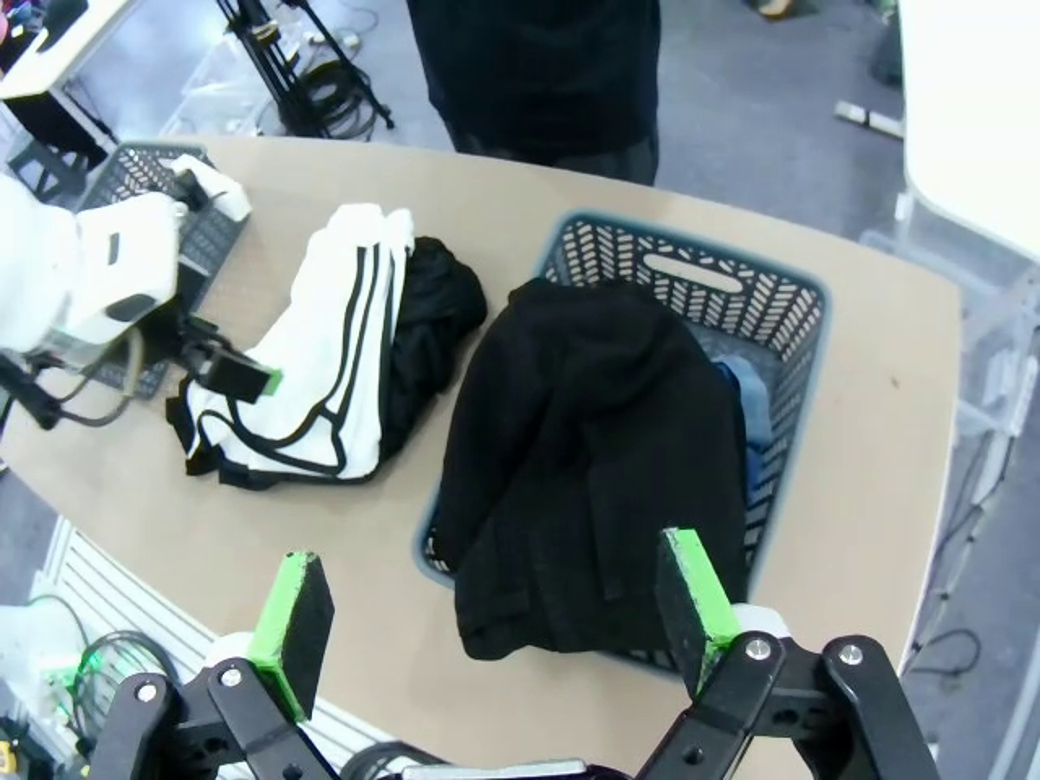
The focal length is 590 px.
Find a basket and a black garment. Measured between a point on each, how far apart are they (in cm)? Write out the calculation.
Basket: at (756, 309), depth ~ 46.6 cm
Black garment: at (597, 434), depth ~ 34.5 cm
Offset across the image ~ 18.1 cm
Depth offset = 46.6 - 34.5 = 12.1 cm
Total distance = sqrt(offset across the image**2 + depth offset**2) = sqrt(18.1**2 + 12.1**2) = 21.8 cm
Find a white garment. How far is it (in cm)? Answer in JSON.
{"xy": [327, 342], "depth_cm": 53.3}
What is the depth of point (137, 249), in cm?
26.7
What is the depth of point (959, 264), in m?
1.32
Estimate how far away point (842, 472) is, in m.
0.47
